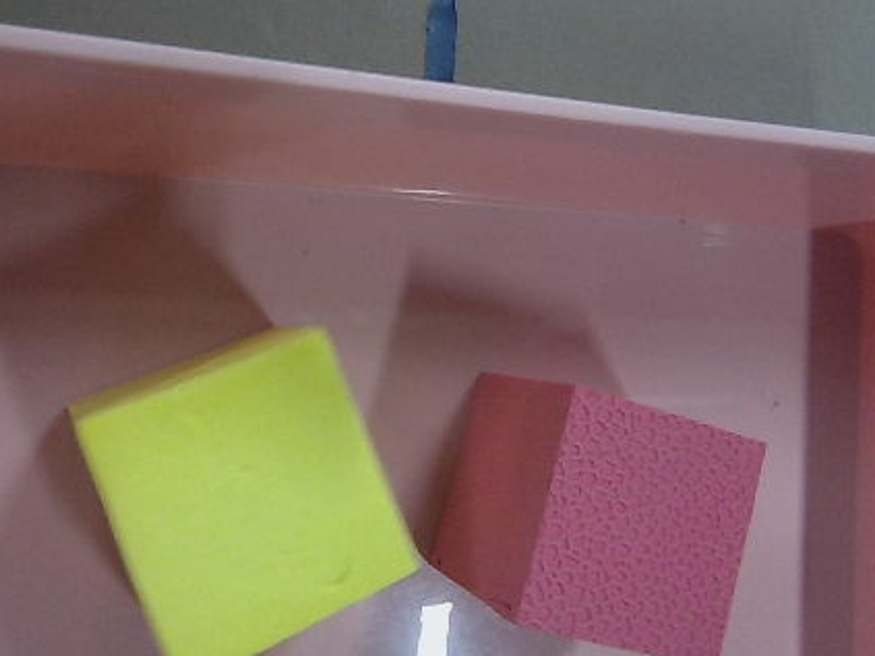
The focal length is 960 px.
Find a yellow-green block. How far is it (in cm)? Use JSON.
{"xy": [232, 460], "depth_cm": 21.8}
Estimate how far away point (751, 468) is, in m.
0.258
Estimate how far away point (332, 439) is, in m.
0.225
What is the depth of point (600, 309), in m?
0.316
